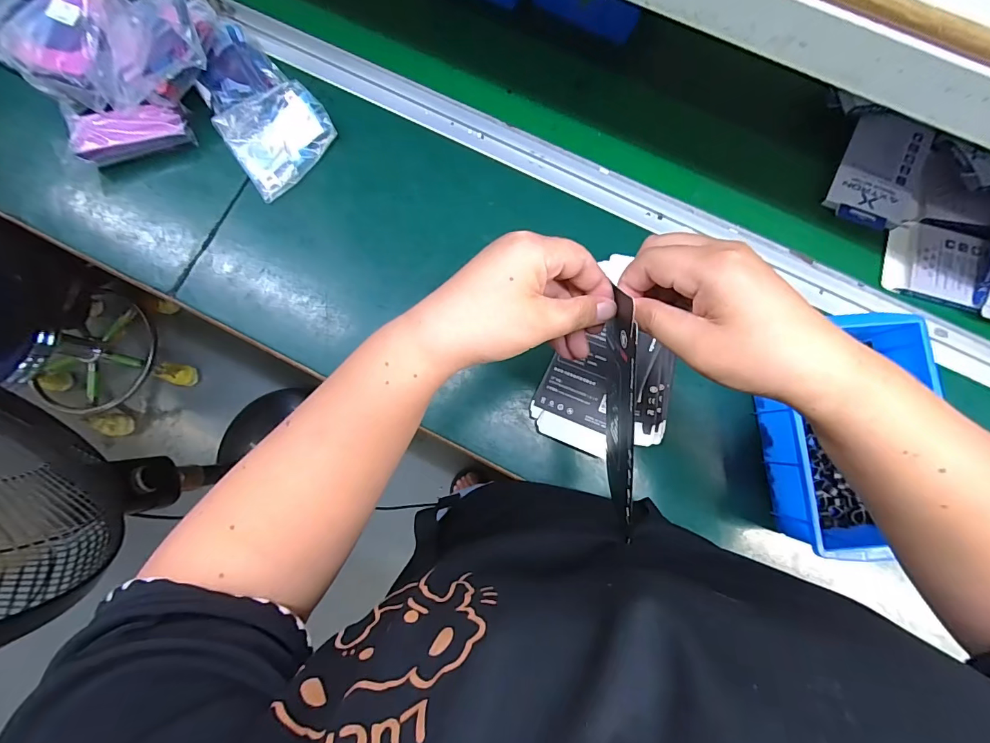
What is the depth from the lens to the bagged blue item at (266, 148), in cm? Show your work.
Edges: (242, 100), (297, 183)
Real span parallel to the image plane ≈ 10.5 cm
Apparent span = √((297 - 242)² + (183 - 100)²) = 100 px
Focal length ≈ 430 px
Depth = focal length × real span / apparent span = 430 × 10.5 / 100 = 45.1 cm
